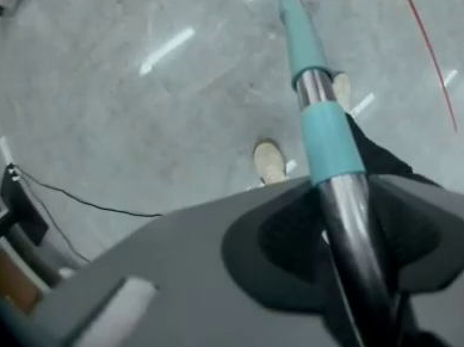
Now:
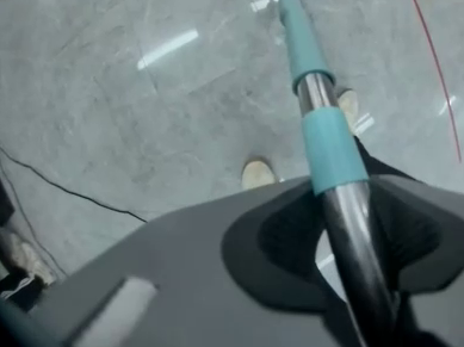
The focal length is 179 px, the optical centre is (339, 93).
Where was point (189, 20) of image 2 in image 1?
[188, 27]
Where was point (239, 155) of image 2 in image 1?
[249, 139]
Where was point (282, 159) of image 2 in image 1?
[287, 139]
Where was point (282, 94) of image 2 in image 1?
[280, 83]
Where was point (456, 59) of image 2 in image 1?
[447, 34]
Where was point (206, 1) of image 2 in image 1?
[202, 8]
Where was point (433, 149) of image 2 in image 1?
[428, 122]
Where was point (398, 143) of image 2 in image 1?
[393, 118]
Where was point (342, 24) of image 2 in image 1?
[330, 13]
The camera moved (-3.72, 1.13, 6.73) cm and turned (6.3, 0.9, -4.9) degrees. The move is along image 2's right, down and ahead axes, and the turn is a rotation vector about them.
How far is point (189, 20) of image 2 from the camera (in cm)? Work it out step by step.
Match in image 1: (188, 27)
Lens distortion: too large to triangulate
Estimated depth: about 42.3 cm
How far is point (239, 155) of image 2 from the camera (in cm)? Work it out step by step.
Match in image 1: (249, 139)
Lens distortion: too large to triangulate
Estimated depth: about 50.4 cm
